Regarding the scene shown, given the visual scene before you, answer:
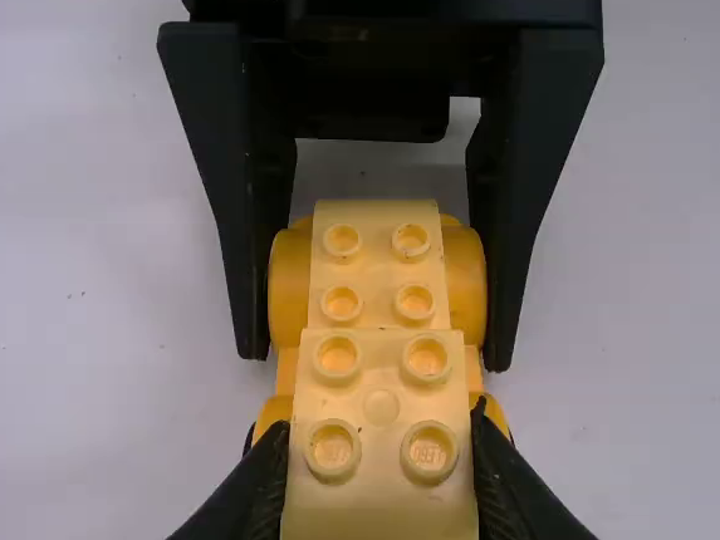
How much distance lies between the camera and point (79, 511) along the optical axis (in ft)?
0.419

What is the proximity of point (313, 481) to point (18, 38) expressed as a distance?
24.5 centimetres

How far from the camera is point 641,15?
0.742 feet

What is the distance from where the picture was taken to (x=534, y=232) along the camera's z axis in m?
0.114

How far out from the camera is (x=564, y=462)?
130 millimetres

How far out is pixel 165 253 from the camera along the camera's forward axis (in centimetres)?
16.6

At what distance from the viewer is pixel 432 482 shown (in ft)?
0.271

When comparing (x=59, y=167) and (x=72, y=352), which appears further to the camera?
(x=59, y=167)

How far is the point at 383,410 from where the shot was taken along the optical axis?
0.300 feet

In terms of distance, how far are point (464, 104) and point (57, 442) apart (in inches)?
7.11

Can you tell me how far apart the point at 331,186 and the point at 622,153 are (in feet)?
0.370

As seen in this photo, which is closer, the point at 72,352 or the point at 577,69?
the point at 577,69

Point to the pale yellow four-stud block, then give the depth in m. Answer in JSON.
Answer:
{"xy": [381, 516], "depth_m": 0.082}

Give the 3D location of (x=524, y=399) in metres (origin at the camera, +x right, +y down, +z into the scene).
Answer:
(0.047, 0.037, 0.139)

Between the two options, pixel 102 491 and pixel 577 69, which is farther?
pixel 102 491

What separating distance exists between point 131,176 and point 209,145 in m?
0.085

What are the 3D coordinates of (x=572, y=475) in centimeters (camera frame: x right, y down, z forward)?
(5.7, 5.5, 12.9)

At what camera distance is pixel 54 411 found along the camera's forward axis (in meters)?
0.141
